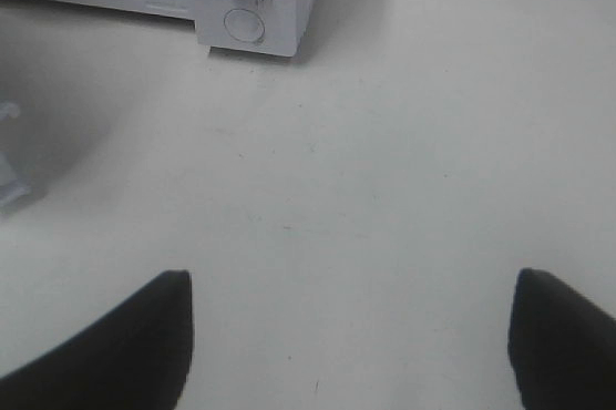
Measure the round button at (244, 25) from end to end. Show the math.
True size: about 3.6 cm
Edges: (224, 20), (264, 30)
Size in pixels = sqrt((264 - 224)^2 + (30 - 20)^2) = 41 px
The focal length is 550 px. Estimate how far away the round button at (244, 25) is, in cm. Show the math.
Distance = focal length * true size / size in pixels = 550 * 3.6 / 41 = 48.3 cm
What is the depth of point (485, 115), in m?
0.512
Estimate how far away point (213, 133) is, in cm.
47.5
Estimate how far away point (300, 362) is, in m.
0.357
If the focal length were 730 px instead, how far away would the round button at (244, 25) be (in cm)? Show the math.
Distance = focal length * true size / size in pixels = 730 * 3.6 / 41 = 64.1 cm
